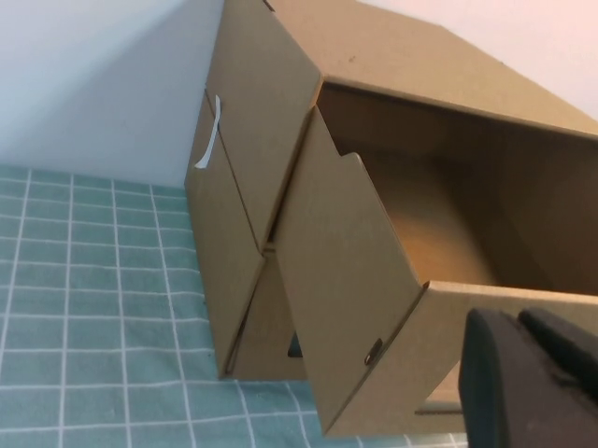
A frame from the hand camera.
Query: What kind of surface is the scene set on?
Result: It is set on a greenish surface marked with a grid of pale lines, like tiles.
Query: Which is at a greater distance from the camera, the spot at x=479, y=345 or the pale wall seen at x=93, y=75?
Result: the pale wall seen at x=93, y=75
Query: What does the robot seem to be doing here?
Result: It seems to be working at a brown cabinet-like box that has an open compartment.
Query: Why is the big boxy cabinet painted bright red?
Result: It isn't red; it's brown or tan.
Query: I'm trying to tell which is farther from the camera, the spot at x=385, y=292 or the spot at x=364, y=43.
Result: the spot at x=364, y=43
Query: Camera distance of the spot at x=476, y=408? A rough figure will do.
Result: 4 inches
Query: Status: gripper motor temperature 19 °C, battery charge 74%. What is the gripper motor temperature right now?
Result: The gripper motor temperature is 19 °C.
Query: Which one is closer up, the spot at x=251, y=131 or the spot at x=391, y=371?
Result: the spot at x=391, y=371
